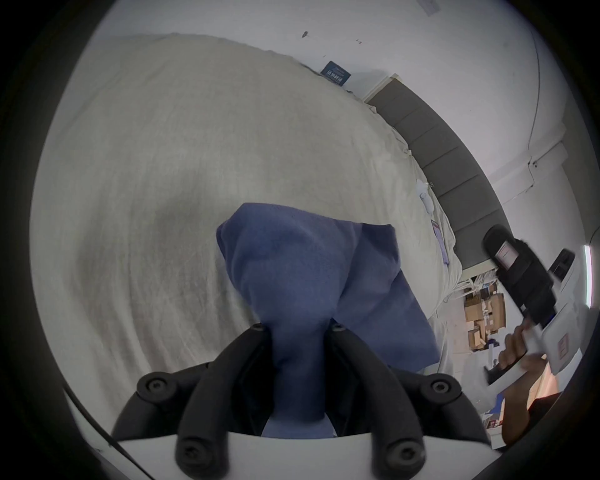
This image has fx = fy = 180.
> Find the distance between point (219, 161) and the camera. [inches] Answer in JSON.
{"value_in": 5.8}
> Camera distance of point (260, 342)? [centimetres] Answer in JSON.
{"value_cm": 7.9}
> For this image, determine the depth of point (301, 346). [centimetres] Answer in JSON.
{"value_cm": 8.8}
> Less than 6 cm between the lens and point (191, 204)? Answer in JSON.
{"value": false}
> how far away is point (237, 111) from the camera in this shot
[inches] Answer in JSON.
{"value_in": 7.3}
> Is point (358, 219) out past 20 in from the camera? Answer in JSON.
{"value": false}
